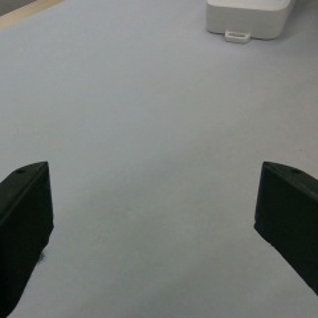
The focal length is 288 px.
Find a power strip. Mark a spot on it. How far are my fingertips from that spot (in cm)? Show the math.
Where the fingertips would meet: at (158, 175), depth ≈ 11.2 cm
Power strip: at (248, 17), depth ≈ 24.9 cm
Ahead = object depth − fingertip depth = 24.9 − 11.2 = 13.7 cm
Right of the fingertips ≈ 9.2 cm
Down from the fingertips ≈ -13.0 cm
Total distance = √(ahead² + right² + down²) = √(13.7² + 9.2² + (-13.0)²) = 21.0 cm
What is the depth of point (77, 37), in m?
0.33
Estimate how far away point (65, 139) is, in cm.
22.8
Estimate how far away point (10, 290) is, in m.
0.07
